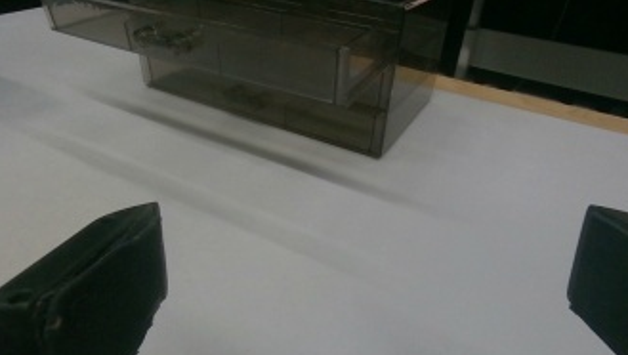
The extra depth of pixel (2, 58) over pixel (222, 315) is 24.7 centimeters.
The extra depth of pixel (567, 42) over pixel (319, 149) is 119.7 centimeters.
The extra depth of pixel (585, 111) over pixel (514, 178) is 15.6 centimeters.
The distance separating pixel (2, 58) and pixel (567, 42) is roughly 168.4 centimeters.
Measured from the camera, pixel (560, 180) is 28.9 centimeters away.
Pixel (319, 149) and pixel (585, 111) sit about 32.5 centimeters from each other.
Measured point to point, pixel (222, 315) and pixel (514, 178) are 22.0 centimeters apart.
